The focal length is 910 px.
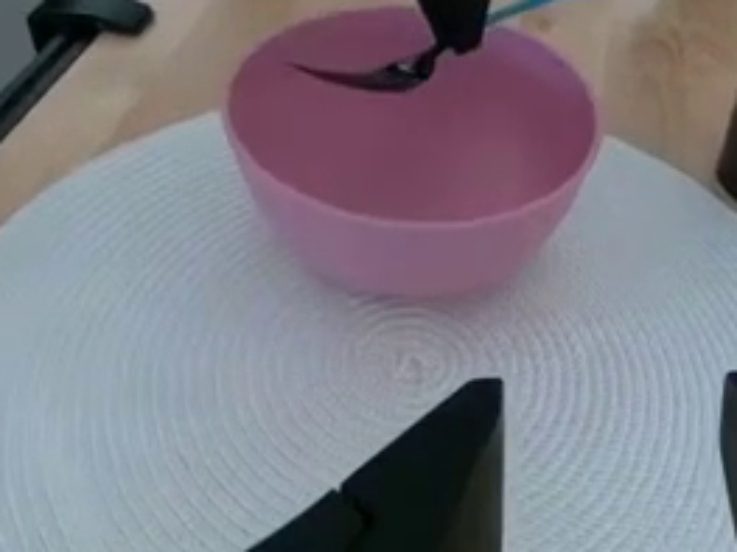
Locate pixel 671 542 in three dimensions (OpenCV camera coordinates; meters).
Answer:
(0.104, 0.092, 0.301)

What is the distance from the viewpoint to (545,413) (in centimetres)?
33.9

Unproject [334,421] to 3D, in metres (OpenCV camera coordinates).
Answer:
(-0.011, 0.053, 0.337)

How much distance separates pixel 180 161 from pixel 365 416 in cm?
16.7

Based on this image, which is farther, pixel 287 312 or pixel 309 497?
pixel 287 312

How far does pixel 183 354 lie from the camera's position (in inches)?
14.17

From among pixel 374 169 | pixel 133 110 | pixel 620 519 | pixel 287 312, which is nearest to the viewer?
pixel 620 519

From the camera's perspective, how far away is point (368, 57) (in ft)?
1.330

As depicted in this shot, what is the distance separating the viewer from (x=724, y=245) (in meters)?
0.401

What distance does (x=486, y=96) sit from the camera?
0.404 meters

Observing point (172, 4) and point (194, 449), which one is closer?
point (194, 449)

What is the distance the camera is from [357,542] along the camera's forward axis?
0.217 feet

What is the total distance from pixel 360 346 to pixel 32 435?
4.64 inches

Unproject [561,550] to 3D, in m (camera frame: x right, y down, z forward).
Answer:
(0.065, 0.092, 0.300)

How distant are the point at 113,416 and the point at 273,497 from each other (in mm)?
67

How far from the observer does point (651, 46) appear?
529mm

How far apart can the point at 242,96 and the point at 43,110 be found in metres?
0.154

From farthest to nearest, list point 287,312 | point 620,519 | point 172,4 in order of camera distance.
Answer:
1. point 172,4
2. point 287,312
3. point 620,519

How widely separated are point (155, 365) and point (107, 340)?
0.075 feet

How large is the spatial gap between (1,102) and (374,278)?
0.239 meters

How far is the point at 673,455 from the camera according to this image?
1.064ft

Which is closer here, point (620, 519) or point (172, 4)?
point (620, 519)

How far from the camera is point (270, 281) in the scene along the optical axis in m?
0.387
